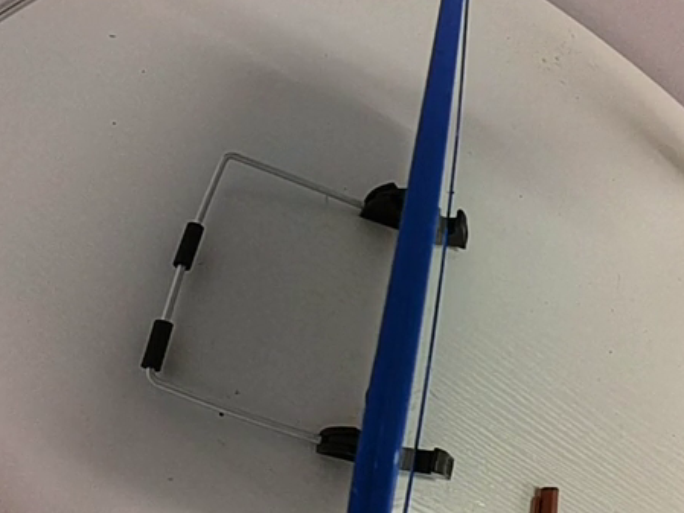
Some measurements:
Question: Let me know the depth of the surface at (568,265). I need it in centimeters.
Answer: Estimated at 37.5cm.

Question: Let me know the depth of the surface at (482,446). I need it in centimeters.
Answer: Estimated at 28.8cm.

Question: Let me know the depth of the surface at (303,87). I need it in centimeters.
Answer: Estimated at 39.4cm.

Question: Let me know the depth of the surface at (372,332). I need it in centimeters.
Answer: Estimated at 30.8cm.

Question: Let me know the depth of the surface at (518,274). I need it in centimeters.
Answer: Estimated at 35.8cm.

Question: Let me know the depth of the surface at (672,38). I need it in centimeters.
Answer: Estimated at 55.3cm.

